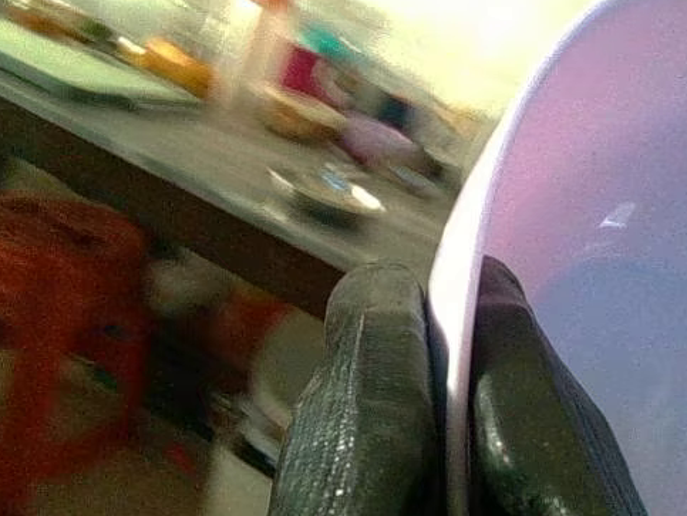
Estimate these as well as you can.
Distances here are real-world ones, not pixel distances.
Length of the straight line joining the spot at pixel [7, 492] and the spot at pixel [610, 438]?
105.5cm
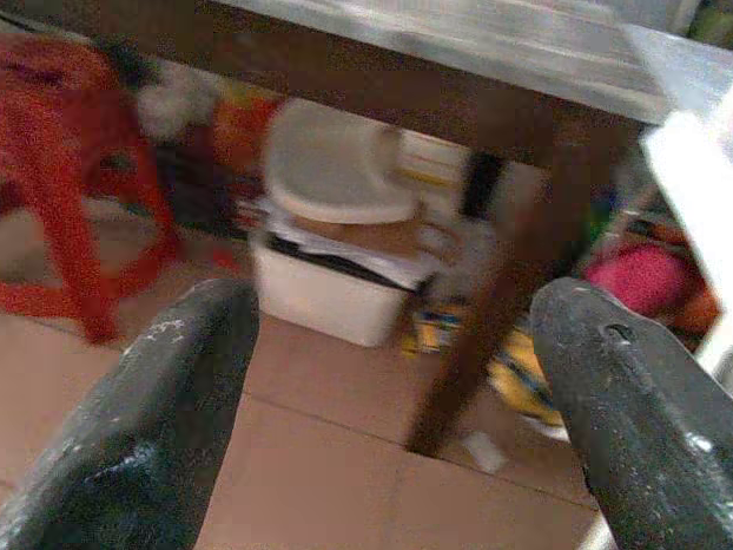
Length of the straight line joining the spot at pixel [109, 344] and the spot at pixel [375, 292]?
50.7cm
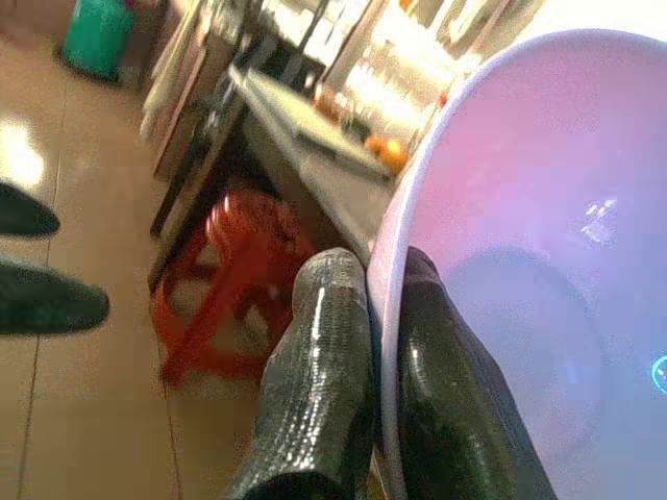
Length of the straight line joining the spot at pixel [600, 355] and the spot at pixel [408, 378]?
11.7cm
